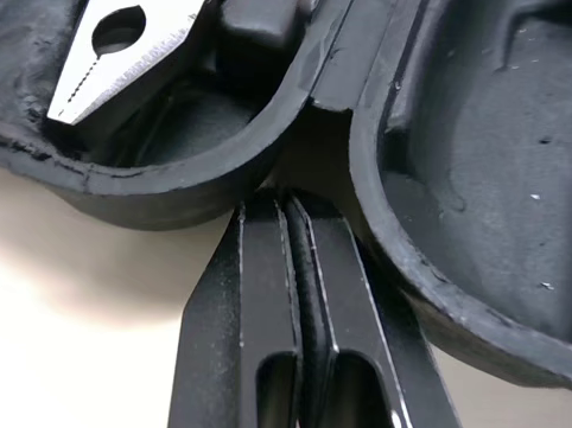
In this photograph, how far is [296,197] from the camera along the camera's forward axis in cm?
8.1

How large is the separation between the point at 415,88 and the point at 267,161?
0.029 meters

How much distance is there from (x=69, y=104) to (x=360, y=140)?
0.162 feet

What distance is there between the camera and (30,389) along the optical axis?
89 millimetres

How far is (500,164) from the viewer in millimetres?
104

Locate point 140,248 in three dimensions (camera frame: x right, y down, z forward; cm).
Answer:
(-3.2, 0.7, 10.0)

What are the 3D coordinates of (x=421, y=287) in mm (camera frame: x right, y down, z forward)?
(18, 10, 64)

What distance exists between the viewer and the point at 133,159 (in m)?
0.093

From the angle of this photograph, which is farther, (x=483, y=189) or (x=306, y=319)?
(x=483, y=189)

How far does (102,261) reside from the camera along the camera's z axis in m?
0.099

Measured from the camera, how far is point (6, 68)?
0.086m

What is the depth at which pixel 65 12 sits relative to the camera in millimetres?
91

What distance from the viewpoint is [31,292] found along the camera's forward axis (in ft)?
0.314

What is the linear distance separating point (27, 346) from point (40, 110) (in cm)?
4.7

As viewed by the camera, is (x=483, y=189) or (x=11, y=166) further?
(x=483, y=189)

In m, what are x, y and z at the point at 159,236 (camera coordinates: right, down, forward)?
(-0.028, 0.005, 0.101)

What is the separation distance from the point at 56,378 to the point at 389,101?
0.082 metres

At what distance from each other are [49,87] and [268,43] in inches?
1.73

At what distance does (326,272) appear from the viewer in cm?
6.6
